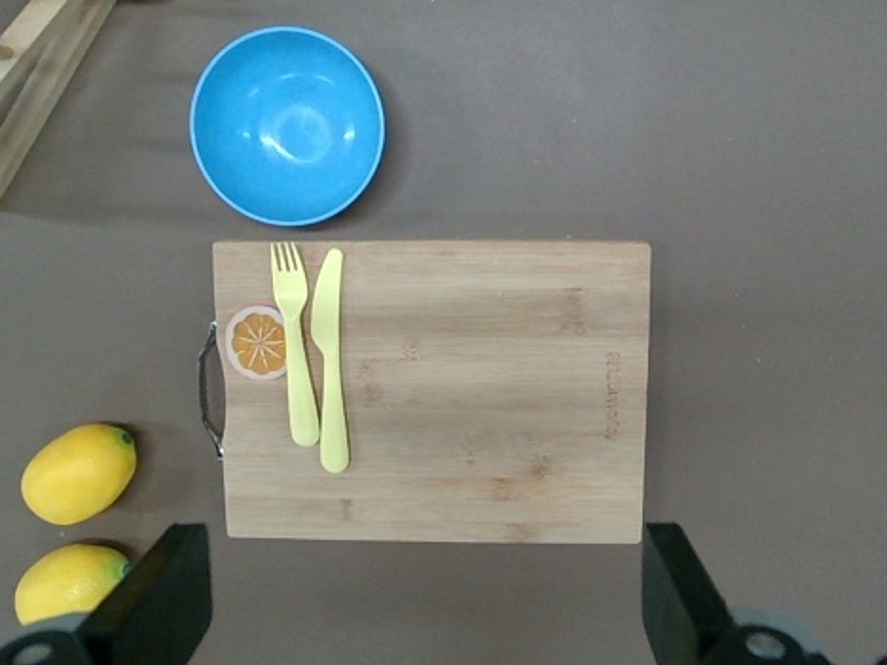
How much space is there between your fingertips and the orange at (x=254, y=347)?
approx. 42.0 centimeters
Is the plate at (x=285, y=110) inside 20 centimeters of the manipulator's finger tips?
no
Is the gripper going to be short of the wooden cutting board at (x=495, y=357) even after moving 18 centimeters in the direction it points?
yes
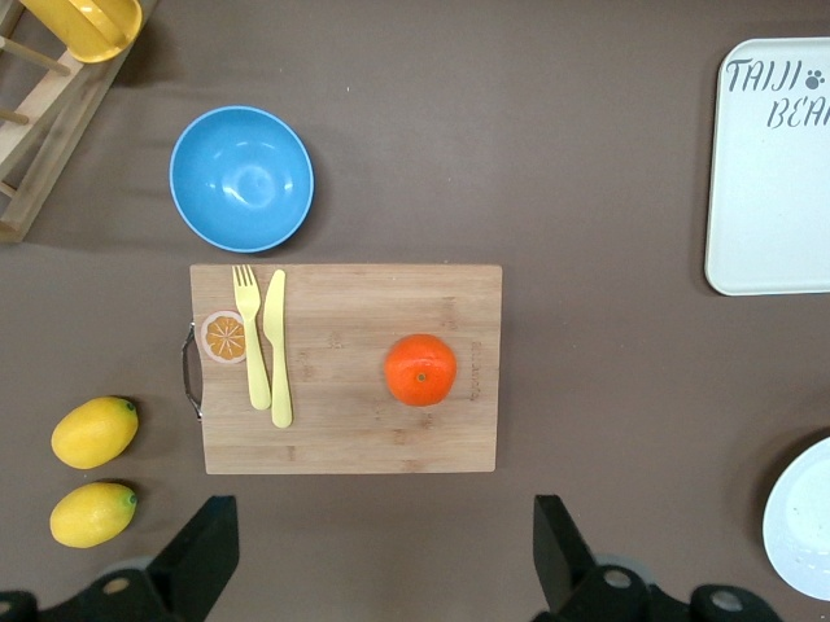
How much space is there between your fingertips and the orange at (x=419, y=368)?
approx. 32.3 centimeters
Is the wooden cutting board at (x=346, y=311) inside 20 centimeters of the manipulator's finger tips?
no
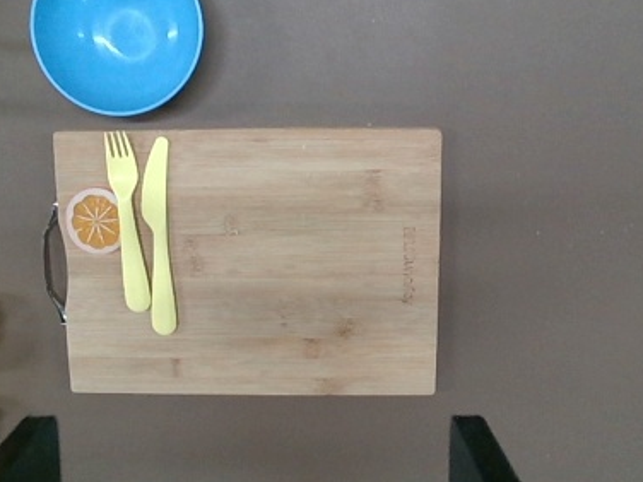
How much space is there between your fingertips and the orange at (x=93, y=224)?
approx. 43.4 centimeters
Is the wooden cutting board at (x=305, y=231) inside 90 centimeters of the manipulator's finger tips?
yes
